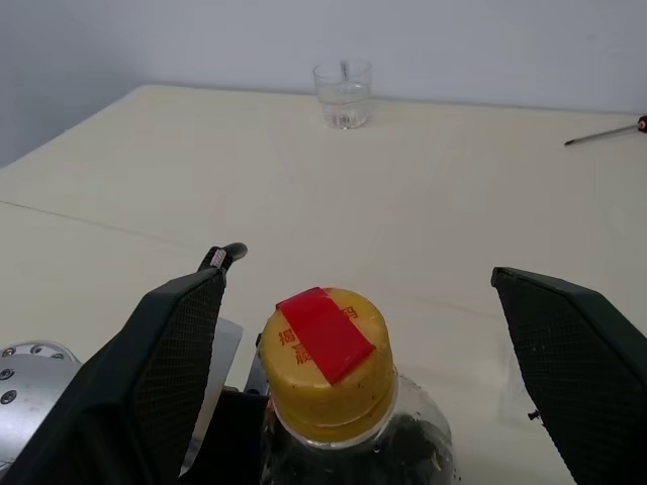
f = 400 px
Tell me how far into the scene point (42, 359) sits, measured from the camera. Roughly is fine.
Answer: ~16 cm
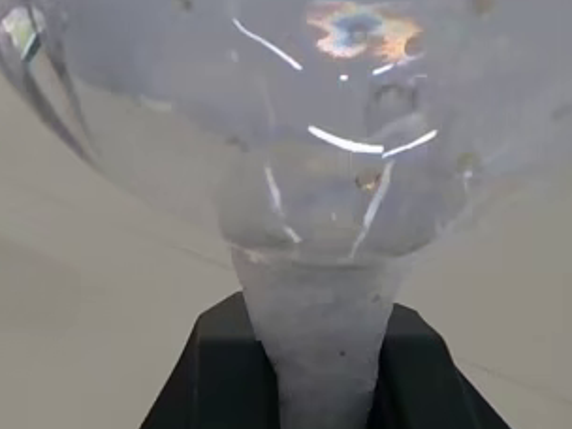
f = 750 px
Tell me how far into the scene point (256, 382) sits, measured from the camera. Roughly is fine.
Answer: ~7 cm
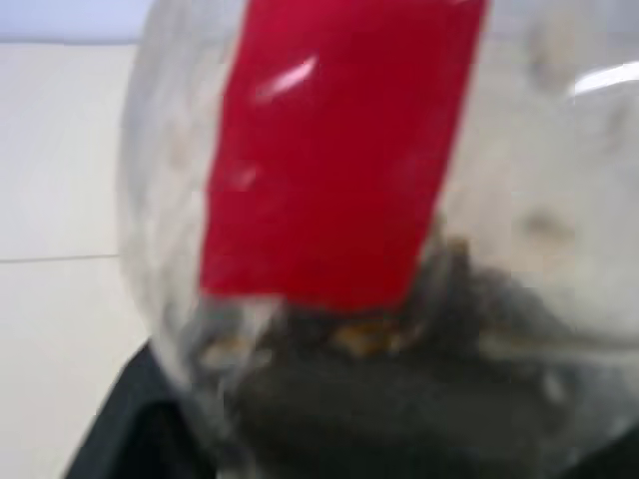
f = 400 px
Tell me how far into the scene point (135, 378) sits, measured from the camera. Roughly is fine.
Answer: ~7 cm
